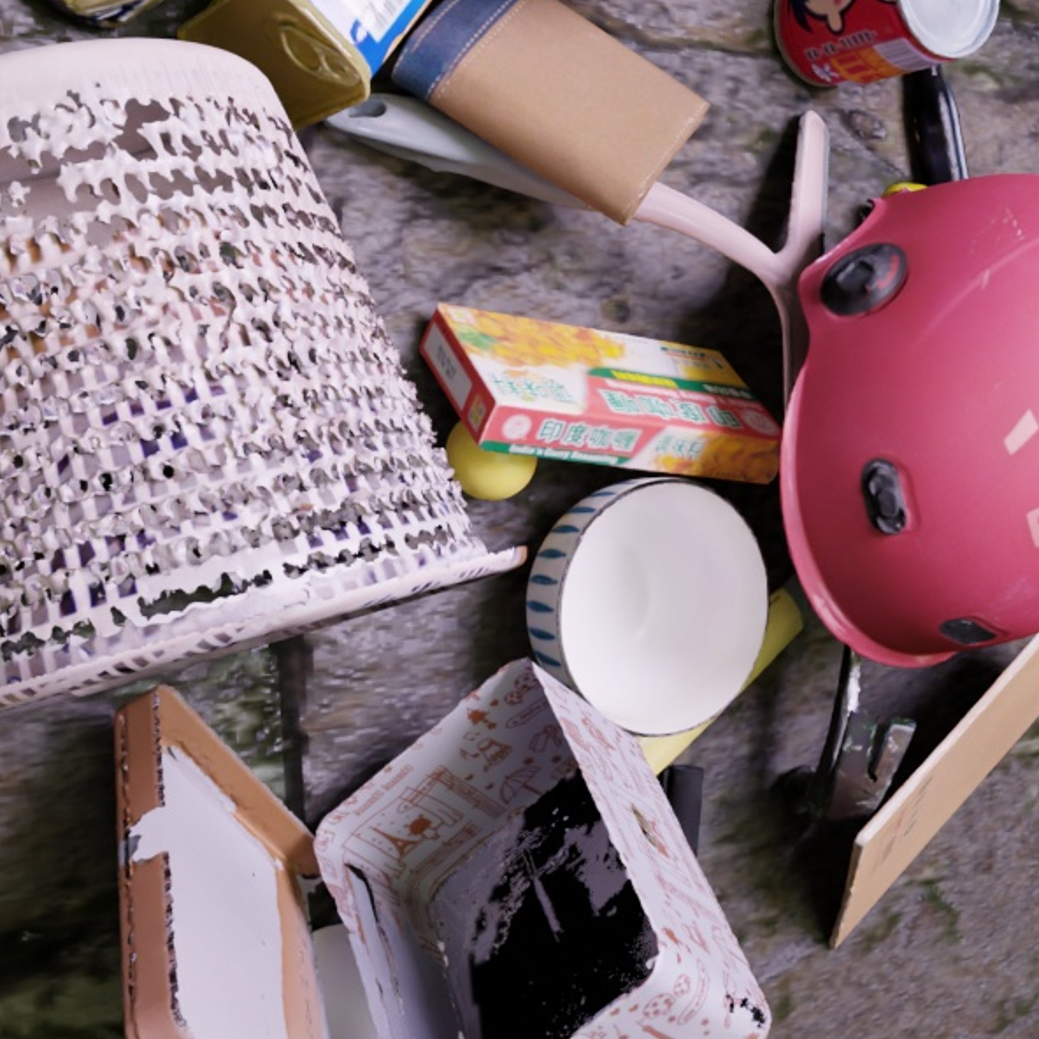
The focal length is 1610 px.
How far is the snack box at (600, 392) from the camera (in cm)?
71.8
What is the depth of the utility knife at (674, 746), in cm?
79.0
